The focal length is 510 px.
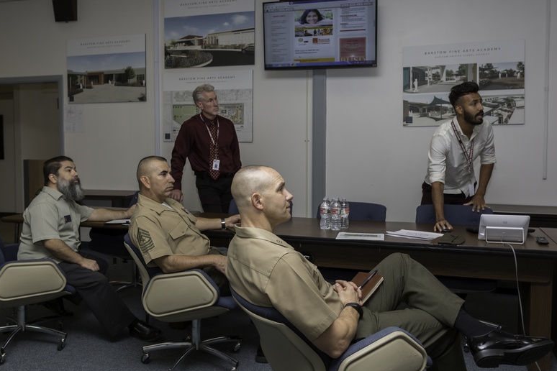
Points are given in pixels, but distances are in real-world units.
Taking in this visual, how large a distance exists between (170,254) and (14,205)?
7149 millimetres

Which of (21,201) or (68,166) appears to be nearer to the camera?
(68,166)

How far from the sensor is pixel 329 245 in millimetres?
3211

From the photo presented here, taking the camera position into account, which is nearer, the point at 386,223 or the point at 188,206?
the point at 386,223

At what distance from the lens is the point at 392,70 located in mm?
5110

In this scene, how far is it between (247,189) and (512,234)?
1676 millimetres

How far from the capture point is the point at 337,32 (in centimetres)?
511

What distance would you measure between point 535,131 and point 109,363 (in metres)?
4.10

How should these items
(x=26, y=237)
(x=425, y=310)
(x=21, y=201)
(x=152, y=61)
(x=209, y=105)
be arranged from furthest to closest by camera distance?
(x=21, y=201) > (x=152, y=61) > (x=209, y=105) > (x=26, y=237) > (x=425, y=310)

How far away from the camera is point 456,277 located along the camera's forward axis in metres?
3.13

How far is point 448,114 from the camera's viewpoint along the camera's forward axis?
4984 millimetres

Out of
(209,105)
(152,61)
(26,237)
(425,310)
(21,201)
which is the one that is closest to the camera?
(425,310)

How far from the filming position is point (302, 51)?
5.23 metres

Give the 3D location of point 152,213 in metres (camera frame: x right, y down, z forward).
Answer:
(-0.73, 0.16, 2.99)

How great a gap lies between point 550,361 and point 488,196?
7.55ft

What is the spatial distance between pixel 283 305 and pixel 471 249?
148 centimetres

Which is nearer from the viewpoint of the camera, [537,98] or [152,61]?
[537,98]

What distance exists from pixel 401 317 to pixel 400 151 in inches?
128

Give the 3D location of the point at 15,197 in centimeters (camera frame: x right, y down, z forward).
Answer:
(-449, 20, 875)

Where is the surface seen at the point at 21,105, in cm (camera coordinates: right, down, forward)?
(-439, -137, 870)

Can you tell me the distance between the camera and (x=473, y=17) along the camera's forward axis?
15.9 feet

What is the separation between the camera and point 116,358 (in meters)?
3.18

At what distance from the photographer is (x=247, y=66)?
5539 mm
